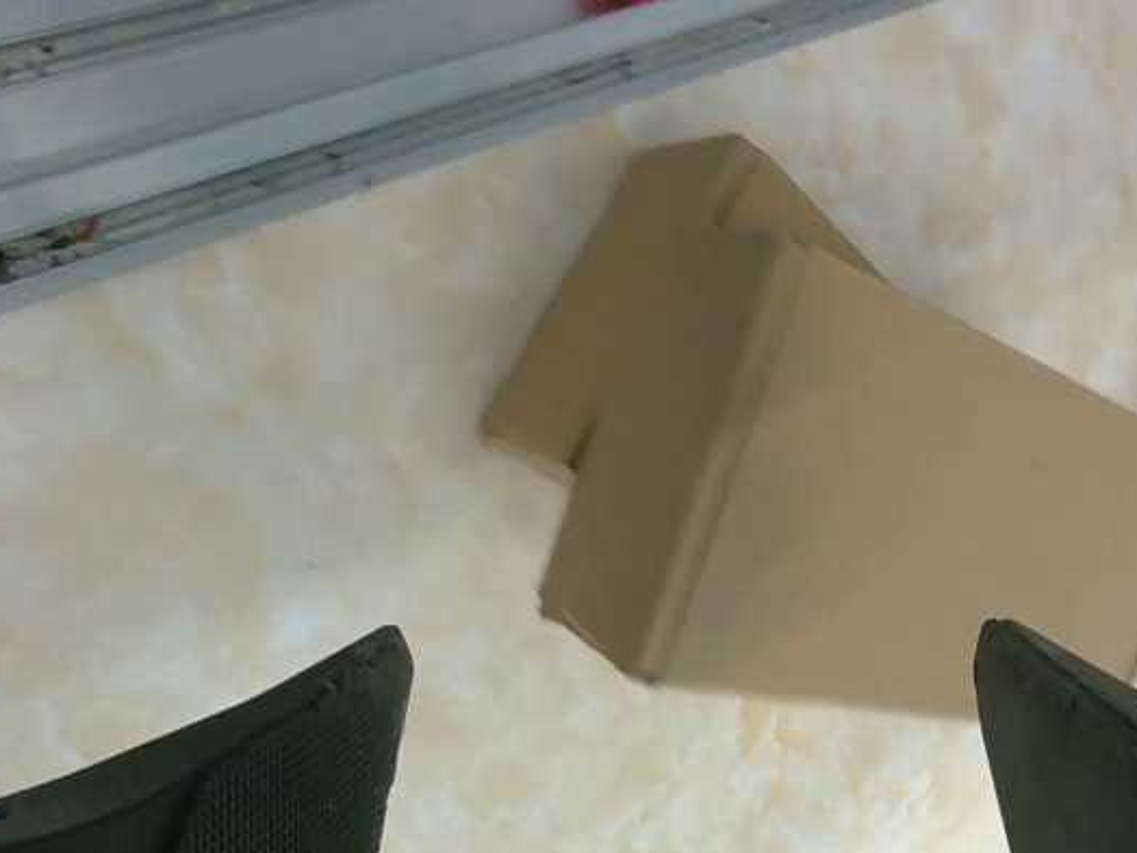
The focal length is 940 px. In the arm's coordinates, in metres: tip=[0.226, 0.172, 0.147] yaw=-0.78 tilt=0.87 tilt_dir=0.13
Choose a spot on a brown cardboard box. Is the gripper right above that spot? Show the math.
Brown cardboard box: at (858, 487)
Spot straight below the gripper: (410, 505)
Error right in the picture ≈ 0.062 m
Error up in the picture ≈ 0.015 m
Picture right, in the arm's axes = (cos(yaw), sin(yaw)) = (cos(-0.78), sin(-0.78)) = (0.711, -0.703)
Picture up, in the arm's axes = (-sin(yaw), cos(yaw)) = (0.703, 0.711)
Move = error right × picture right + error up × picture up = 0.062 × (0.711, -0.703) + 0.015 × (0.703, 0.711) = (0.055, -0.033) m
Goal = tip + move = (0.226, 0.172) + (0.055, -0.033) = (0.281, 0.139) m
Distance to move = √(0.055² + (-0.033)²) = 0.064 m
Lined up (within 0.02 m)? 0.064 ≥ 0.02, so no
